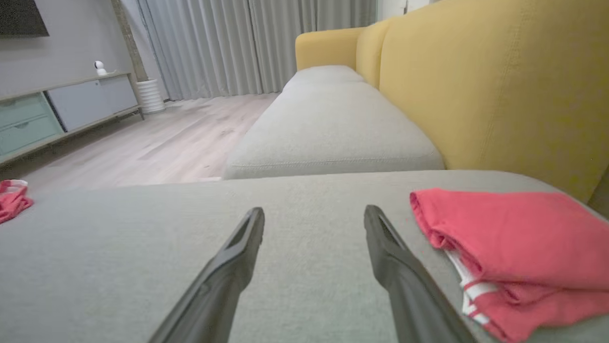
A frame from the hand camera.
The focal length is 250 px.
further back: the point at (85,177) or the folded garment @ (517,239)	the point at (85,177)
farther item, the point at (97,70) vs the point at (220,157)	the point at (97,70)
sensor-to-point at (224,133) distance	2.04 metres
more distant of the point at (407,316) / the point at (202,112)	the point at (202,112)
